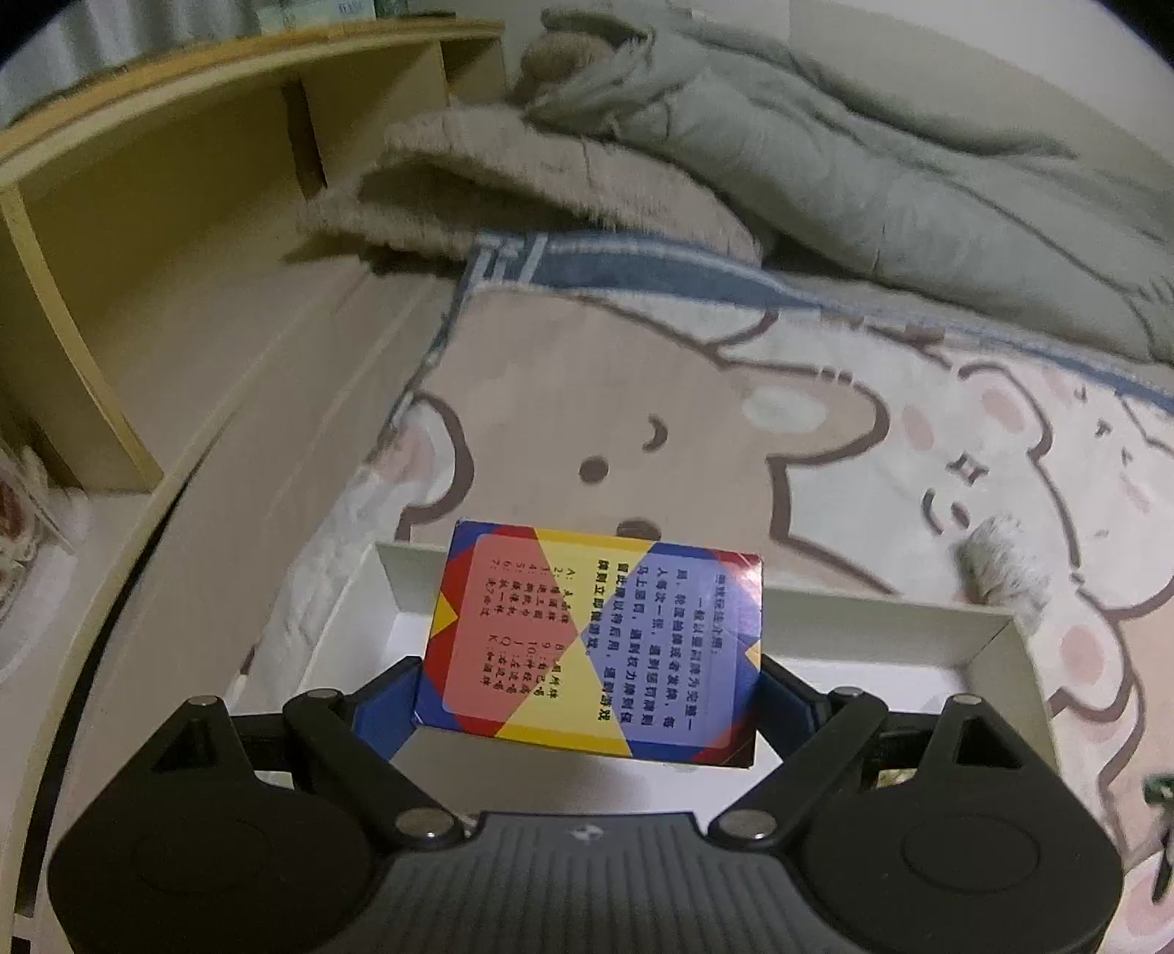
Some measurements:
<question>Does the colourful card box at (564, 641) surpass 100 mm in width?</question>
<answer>nope</answer>
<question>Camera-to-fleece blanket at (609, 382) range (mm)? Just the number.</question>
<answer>384</answer>
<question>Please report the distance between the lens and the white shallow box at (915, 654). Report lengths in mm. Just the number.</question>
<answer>242</answer>
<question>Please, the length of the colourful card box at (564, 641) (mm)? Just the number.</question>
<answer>84</answer>
